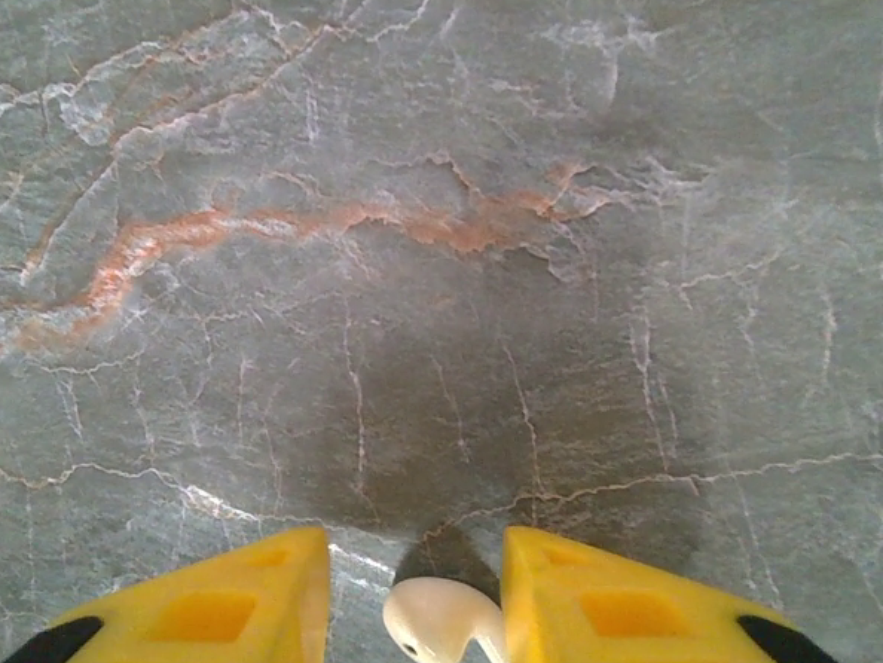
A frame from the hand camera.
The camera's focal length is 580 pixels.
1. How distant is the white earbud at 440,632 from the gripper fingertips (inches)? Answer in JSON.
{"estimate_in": 0.5}
